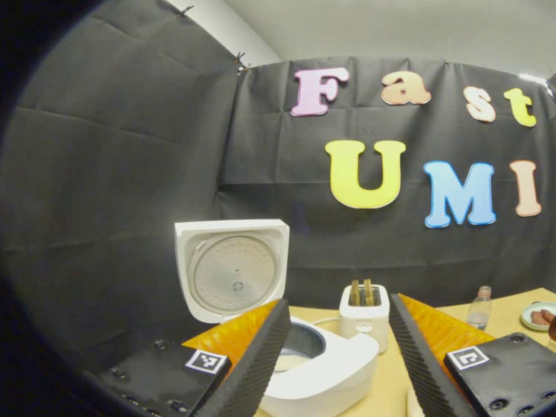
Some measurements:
> For the spot at pixel [494, 247] and the spot at pixel [300, 338], which is farther from the camera? Reply in plain English.
It would be the spot at pixel [494, 247].
> What's the distance from my viewpoint to the spot at pixel [331, 119]? Give it in metres. Reply in plain English.
0.998 m.
> Which one's further back, the spot at pixel [239, 61] or the spot at pixel [379, 322]? Reply in plain English.
The spot at pixel [239, 61].
> Can you tell how far the spot at pixel [342, 40] is from the camera? Give it in metres. Reply in plain English.
Close to 2.163 m.
> Quick one: depth of the spot at pixel [314, 146]? Give it in metres. Reply in plain English.
I'd estimate 1.012 m.
